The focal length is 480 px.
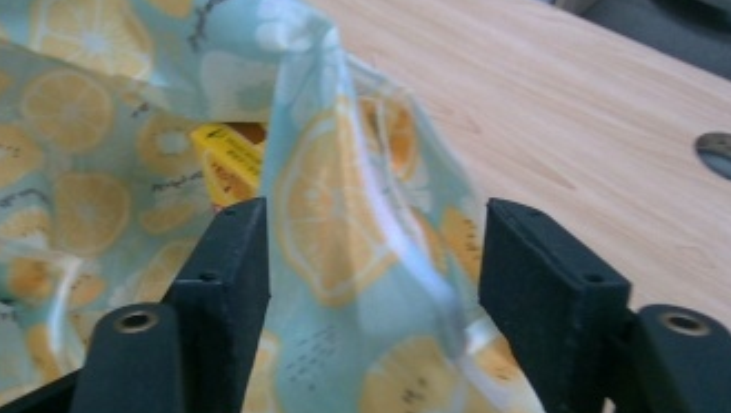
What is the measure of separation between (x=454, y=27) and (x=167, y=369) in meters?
0.416

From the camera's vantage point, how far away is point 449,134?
1.106 feet

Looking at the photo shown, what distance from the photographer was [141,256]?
0.243m

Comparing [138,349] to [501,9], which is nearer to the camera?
[138,349]

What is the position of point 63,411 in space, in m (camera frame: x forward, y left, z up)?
(0.061, 0.040, -0.027)

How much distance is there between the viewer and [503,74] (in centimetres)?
38.2

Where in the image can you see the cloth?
[354,205]

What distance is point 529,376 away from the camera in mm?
86

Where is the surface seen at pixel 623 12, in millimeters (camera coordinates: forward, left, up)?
(1548, -801, 607)

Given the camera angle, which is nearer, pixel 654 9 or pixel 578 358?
pixel 578 358

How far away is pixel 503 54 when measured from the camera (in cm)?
39.9

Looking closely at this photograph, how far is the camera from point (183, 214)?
24.9 centimetres

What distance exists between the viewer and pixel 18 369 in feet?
0.683

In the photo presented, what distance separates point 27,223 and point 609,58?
0.425 metres

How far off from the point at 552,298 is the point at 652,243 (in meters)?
0.250

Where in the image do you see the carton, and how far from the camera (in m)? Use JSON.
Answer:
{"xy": [225, 160], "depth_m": 0.169}

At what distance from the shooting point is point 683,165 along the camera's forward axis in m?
0.329

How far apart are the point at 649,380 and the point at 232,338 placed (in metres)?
0.057

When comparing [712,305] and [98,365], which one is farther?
[712,305]
